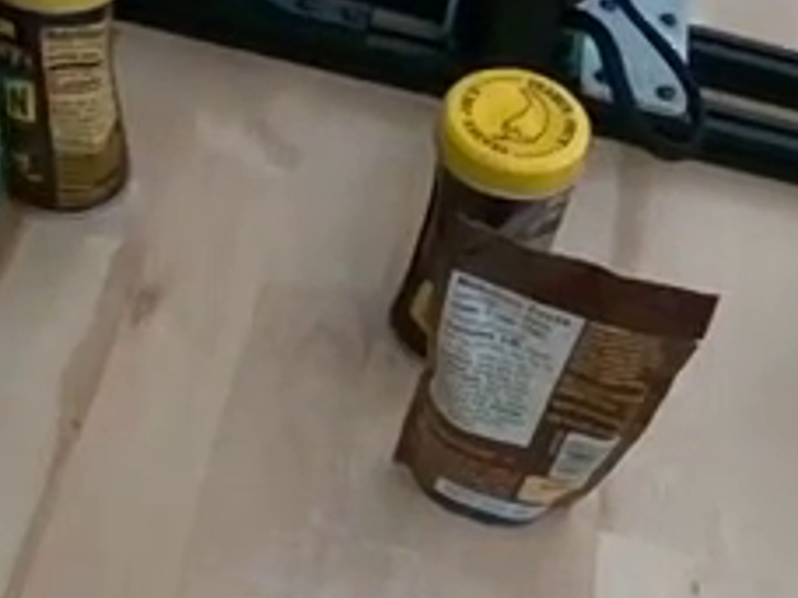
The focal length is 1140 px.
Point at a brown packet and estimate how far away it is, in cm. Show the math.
Position in the image: (565, 344)
Opposite edges: (429, 362), (648, 423)
Size in pixels = sqrt((648 - 429)**2 + (423 - 362)**2) = 227 px
True size ~ 7.0 cm
Depth = focal length * true size / size in pixels = 1140 * 7.0 / 227 = 35.2 cm
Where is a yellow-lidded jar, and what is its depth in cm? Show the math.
Position in the image: (516, 124)
Opposite edges: (433, 201), (555, 232)
Size in pixels = sqrt((555 - 433)**2 + (232 - 201)**2) = 126 px
True size ~ 4.2 cm
Depth = focal length * true size / size in pixels = 1140 * 4.2 / 126 = 38.0 cm
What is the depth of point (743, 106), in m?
0.54
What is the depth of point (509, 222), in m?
0.36
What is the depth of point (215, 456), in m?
0.40
